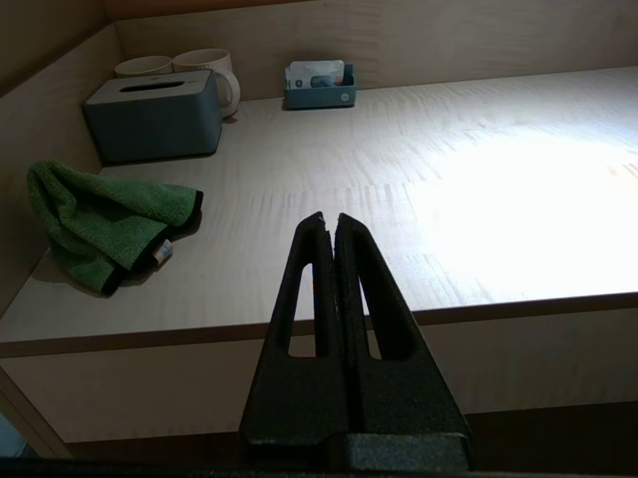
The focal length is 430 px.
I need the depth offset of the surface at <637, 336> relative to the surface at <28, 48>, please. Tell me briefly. Around -0.07 m, I think.
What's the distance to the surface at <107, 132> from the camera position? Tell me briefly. 0.56 m.
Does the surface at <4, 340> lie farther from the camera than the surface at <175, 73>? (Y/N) N
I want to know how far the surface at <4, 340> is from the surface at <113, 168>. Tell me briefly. ~0.30 m
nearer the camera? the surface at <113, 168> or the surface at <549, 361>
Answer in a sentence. The surface at <549, 361> sits closer.
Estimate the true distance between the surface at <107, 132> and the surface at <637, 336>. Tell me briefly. Roughly 0.62 m in a straight line.
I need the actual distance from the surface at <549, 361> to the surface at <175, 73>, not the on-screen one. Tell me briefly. Estimated: 0.59 m.
